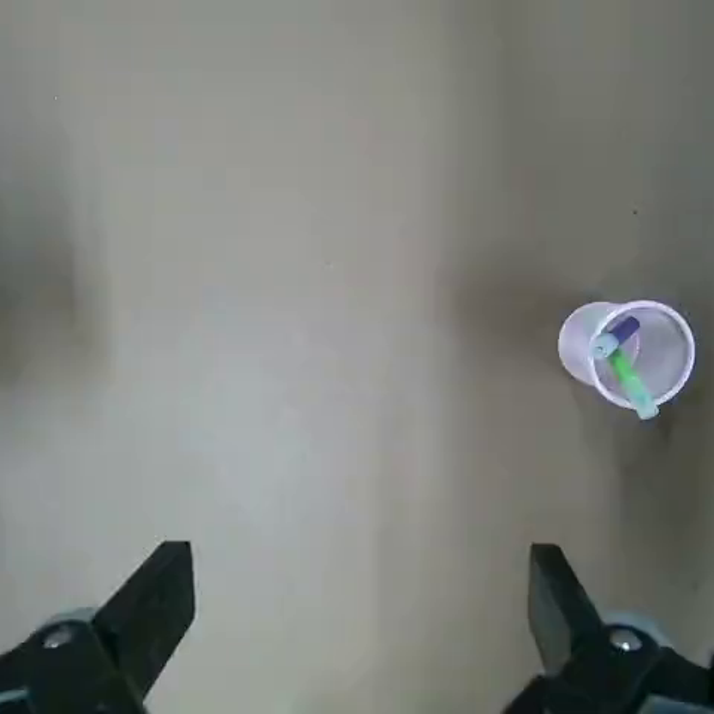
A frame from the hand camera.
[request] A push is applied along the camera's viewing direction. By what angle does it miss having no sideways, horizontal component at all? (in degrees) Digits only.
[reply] 8
